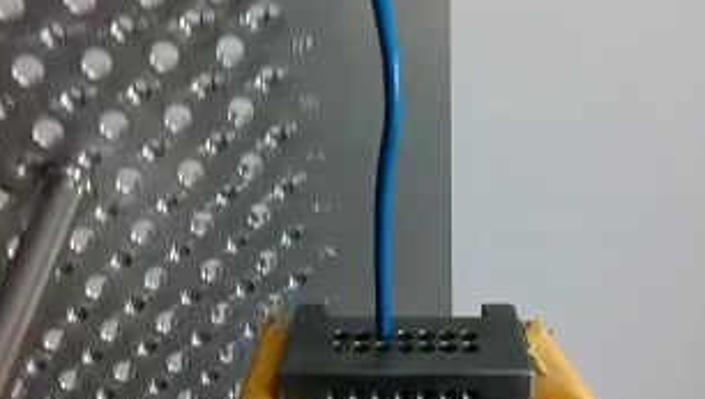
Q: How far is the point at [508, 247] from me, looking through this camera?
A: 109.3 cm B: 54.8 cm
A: A
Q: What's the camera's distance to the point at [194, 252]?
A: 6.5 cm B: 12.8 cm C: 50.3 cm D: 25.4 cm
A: D
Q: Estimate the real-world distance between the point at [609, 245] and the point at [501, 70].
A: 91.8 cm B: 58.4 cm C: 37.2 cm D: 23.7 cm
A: C
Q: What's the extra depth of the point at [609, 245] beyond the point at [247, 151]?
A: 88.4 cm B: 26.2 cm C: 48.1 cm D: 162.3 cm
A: A
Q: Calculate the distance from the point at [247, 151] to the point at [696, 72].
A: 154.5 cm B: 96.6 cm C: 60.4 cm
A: B
